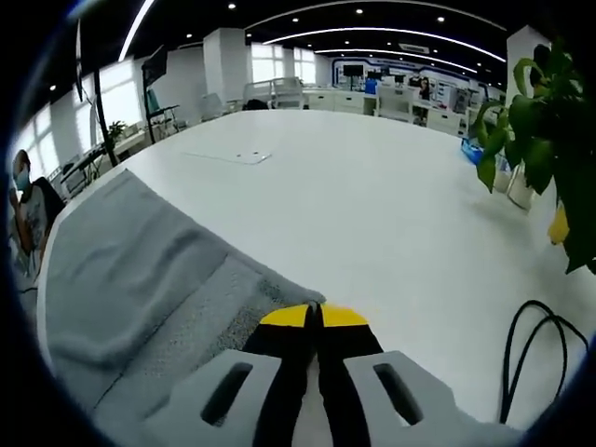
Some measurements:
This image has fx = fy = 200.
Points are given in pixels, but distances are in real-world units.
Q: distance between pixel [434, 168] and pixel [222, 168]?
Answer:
Roughly 15.4 inches
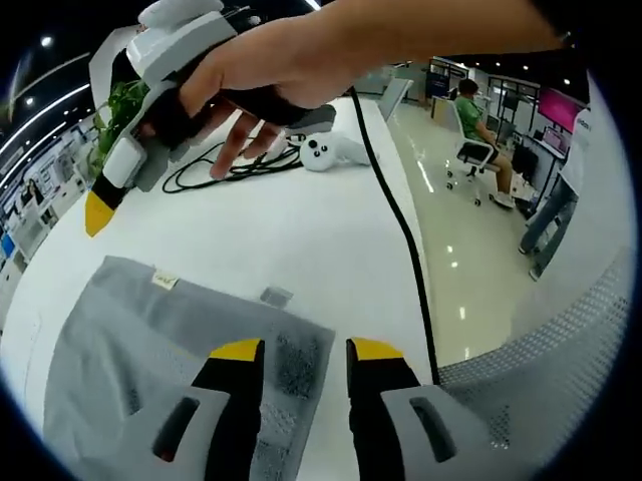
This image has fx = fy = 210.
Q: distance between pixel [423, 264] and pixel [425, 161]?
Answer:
Roughly 103.9 inches
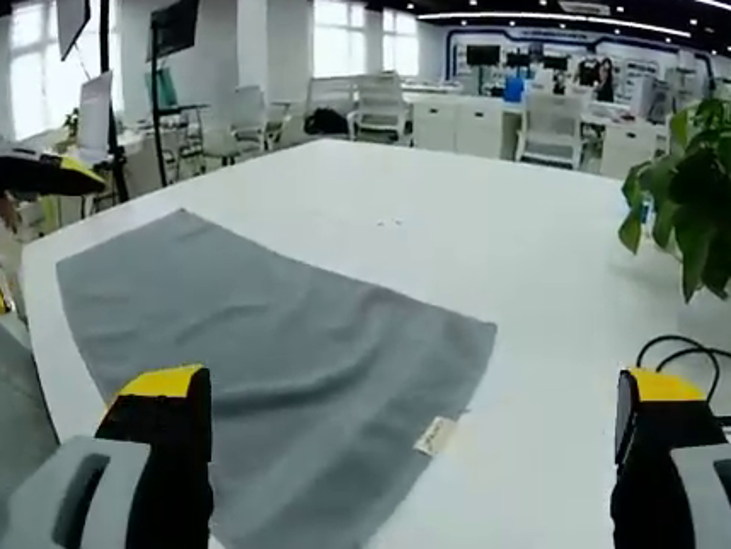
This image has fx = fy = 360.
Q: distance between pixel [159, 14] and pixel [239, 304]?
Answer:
Roughly 87.5 inches
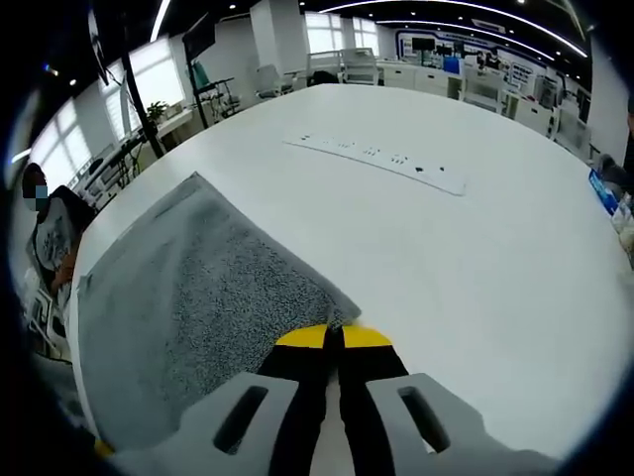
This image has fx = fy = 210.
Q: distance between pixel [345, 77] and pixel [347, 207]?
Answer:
Roughly 108.8 inches
